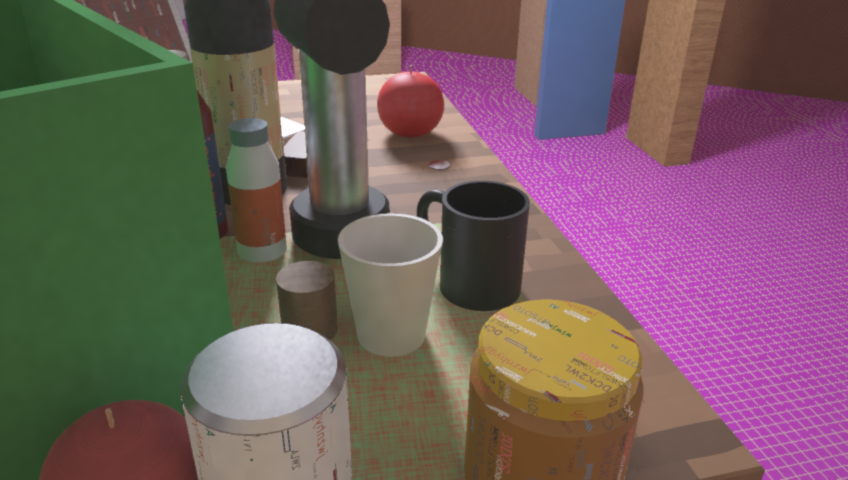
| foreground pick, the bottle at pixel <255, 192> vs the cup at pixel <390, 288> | The cup. |
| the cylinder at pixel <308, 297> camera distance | 48.7 centimeters. |
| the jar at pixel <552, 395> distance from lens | 32.7 centimeters. |
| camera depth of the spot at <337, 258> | 61.1 centimeters. |
